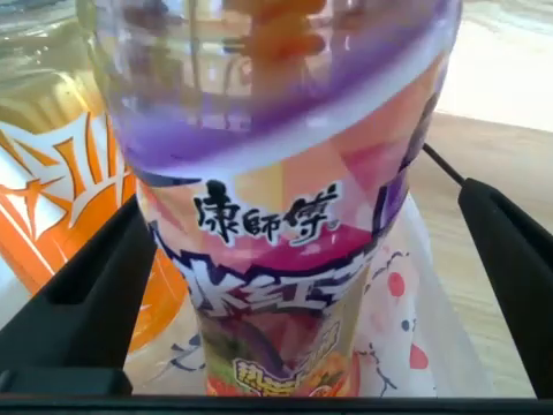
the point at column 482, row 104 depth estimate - 0.35 metres.
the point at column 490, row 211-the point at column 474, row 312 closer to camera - The point at column 490, row 211.
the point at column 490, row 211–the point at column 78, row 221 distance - 0.13 metres.
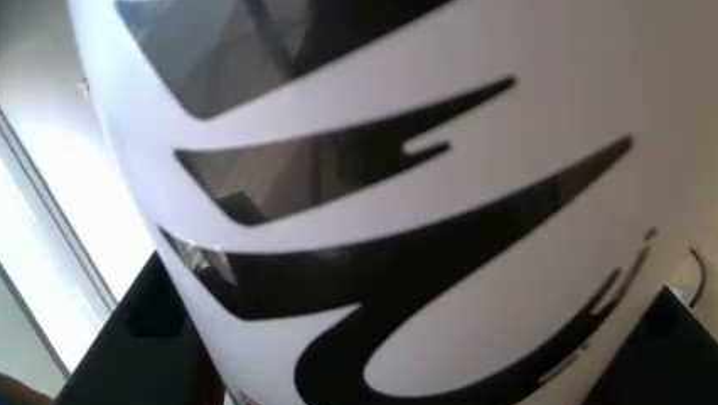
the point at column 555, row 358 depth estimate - 0.07 metres.
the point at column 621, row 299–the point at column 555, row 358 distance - 0.01 metres.
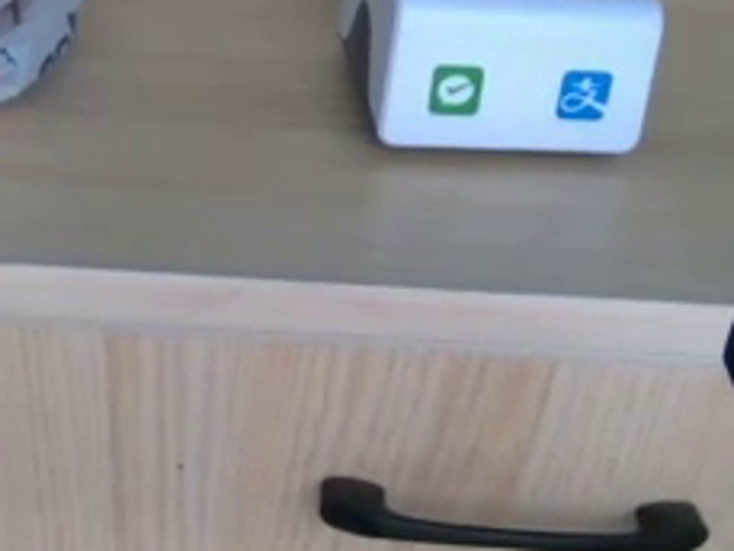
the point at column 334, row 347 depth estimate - 0.32 metres.
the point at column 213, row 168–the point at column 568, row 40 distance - 0.13 metres.
